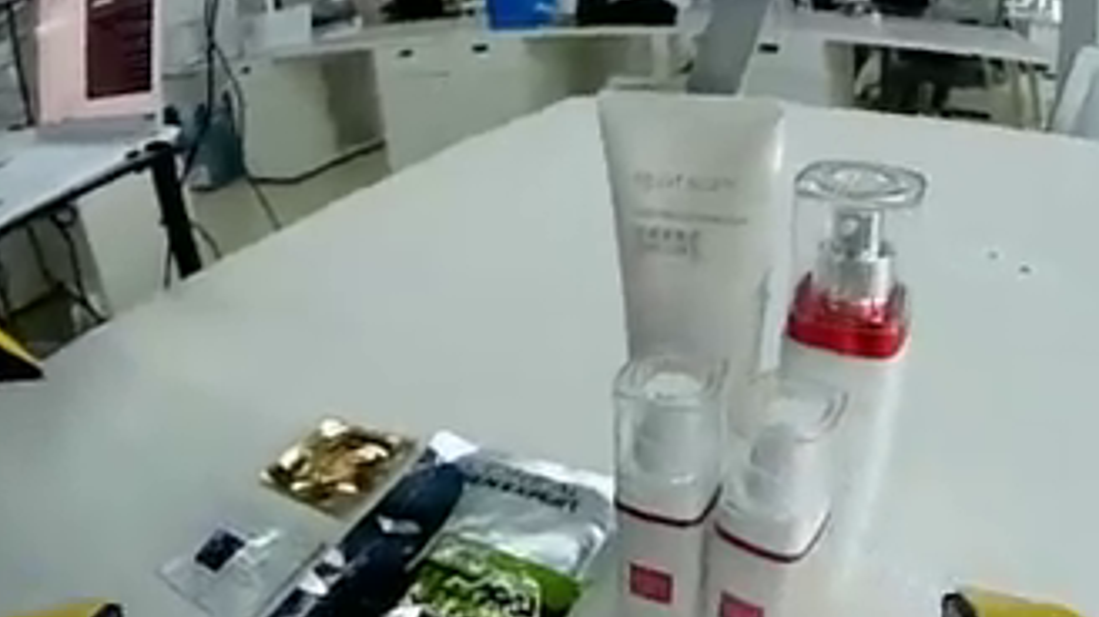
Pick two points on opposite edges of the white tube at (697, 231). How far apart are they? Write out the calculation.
Real size ≈ 5.4 cm
Endpoints: (619, 238), (786, 225)
Size in the image = √((786 - 619)² + (238 - 225)²) = 168 px
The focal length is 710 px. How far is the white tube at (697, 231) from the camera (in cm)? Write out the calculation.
Distance = focal length × real size / size in the image = 710 × 5.4 / 168 = 22.8 cm
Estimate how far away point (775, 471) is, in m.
0.170
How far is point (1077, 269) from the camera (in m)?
0.468
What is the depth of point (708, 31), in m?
2.203
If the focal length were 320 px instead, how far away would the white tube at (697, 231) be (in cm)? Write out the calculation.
Distance = focal length × real size / size in the image = 320 × 5.4 / 168 = 10.3 cm
